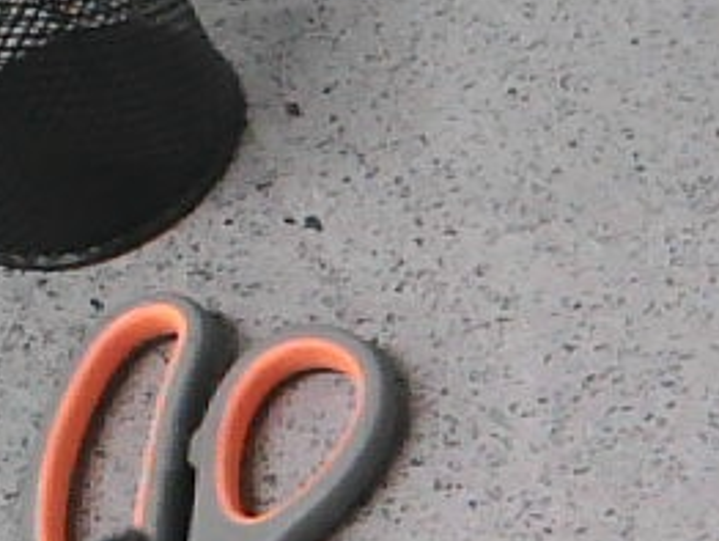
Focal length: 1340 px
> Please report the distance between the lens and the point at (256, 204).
33.6 cm
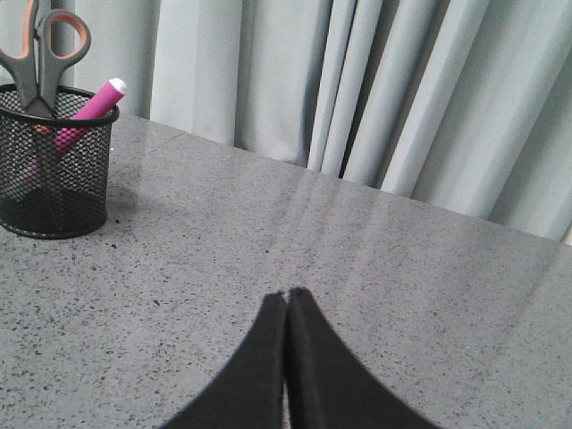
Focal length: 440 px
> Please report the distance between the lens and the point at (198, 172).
52.5 cm
